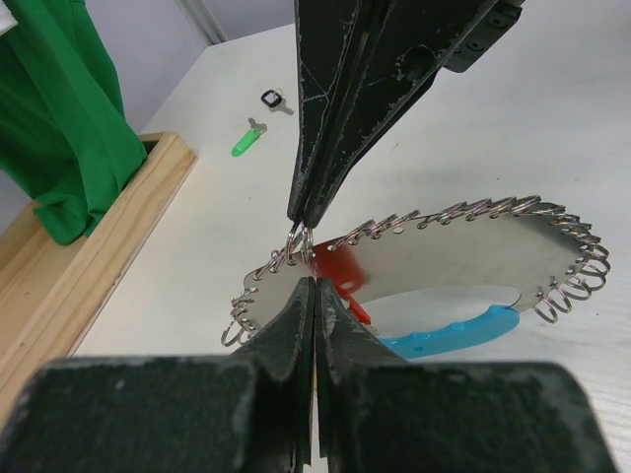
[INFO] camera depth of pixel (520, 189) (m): 0.300
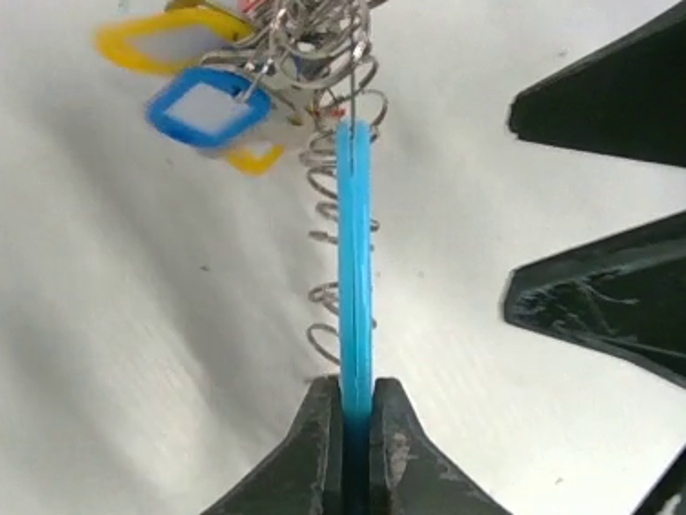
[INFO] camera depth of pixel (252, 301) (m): 0.264
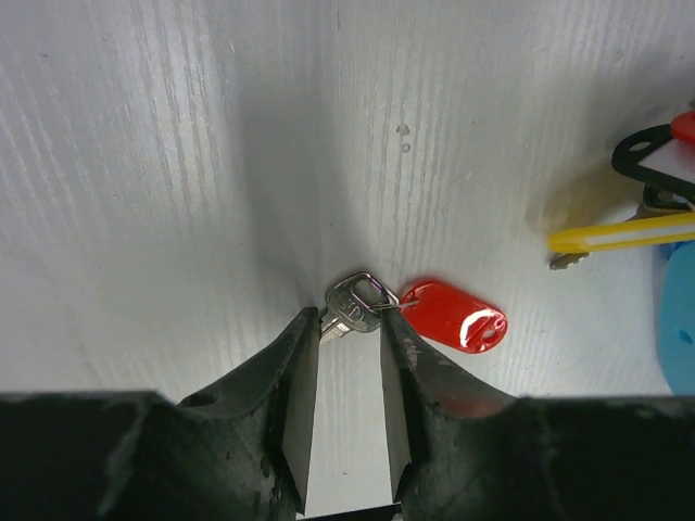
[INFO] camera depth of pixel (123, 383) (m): 0.153
